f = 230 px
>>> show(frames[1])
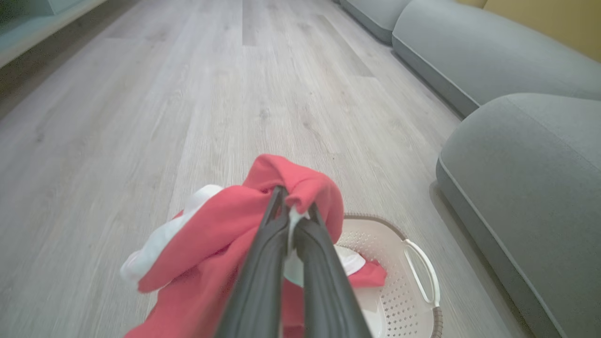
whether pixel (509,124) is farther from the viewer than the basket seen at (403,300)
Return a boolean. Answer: true
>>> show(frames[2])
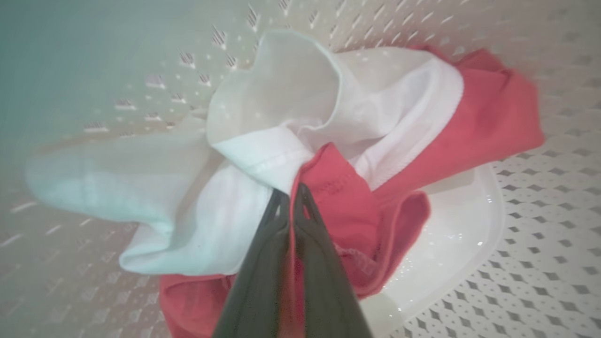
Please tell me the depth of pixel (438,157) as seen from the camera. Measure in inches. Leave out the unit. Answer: 5.1
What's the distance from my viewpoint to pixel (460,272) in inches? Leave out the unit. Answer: 7.2
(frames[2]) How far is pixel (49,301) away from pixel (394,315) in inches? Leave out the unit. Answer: 8.7
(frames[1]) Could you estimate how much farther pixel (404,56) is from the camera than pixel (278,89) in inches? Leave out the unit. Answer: 16.6
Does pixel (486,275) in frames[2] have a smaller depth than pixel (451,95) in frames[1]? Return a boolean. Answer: true
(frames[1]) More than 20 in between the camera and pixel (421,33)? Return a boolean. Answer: true
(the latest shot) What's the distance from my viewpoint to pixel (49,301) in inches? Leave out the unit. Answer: 3.7
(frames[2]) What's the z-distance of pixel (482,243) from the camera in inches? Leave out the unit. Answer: 7.1
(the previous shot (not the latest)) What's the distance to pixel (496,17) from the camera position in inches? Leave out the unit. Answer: 45.8
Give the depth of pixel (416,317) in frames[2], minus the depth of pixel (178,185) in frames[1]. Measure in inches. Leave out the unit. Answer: -17.8
